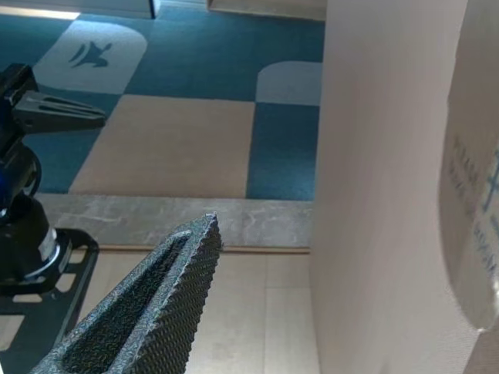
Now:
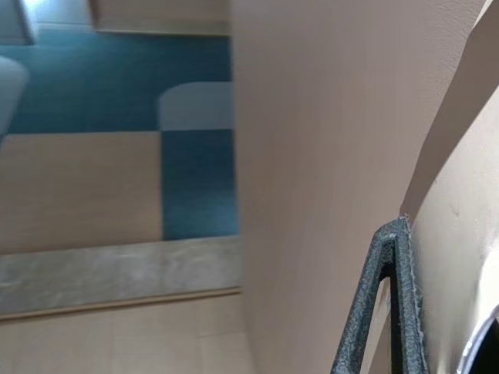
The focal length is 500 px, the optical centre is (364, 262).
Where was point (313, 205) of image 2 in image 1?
[376, 137]
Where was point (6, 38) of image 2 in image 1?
[134, 12]
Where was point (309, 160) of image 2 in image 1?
[377, 96]
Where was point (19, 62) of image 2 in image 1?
[141, 33]
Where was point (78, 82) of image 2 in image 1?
[189, 53]
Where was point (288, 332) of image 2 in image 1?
[345, 272]
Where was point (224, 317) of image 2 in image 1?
[292, 272]
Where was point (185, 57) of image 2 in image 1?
[286, 38]
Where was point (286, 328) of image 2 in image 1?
[343, 269]
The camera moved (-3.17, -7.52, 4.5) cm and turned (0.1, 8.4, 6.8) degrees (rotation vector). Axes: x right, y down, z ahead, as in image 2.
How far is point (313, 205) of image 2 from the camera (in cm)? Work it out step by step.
Match in image 1: (376, 137)
Lens distortion: small
With the camera's turn undone = (376, 137) rotated by (-0.1, -8.4, -6.8) degrees = (288, 141)
Disparity in y = 141 - 205 = -64 px
Pixels from centre = 141 - 262 = -121 px
Depth = (focal length * move down - pixels from centre * move ahead) / disparity = (500 * (-7.52) - (-121) * 4.5) / (-64) = (-3760 - (-544.5)) / (-64) = -3215.5 / (-64) = 50.2 cm
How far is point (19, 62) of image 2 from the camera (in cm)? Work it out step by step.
Match in image 1: (141, 33)
Lens distortion: small
With the camera's turn undone = (141, 33) rotated by (-0.1, -8.4, -6.8) degrees = (18, 49)
Disparity in y = 49 - 62 = -13 px
Pixels from centre = 49 - 262 = -213 px
Depth = (focal length * move down - pixels from centre * move ahead) / disparity = (500 * (-7.52) - (-213) * 4.5) / (-13) = (-3760 - (-958.5)) / (-13) = -2801.5 / (-13) = 215.5 cm
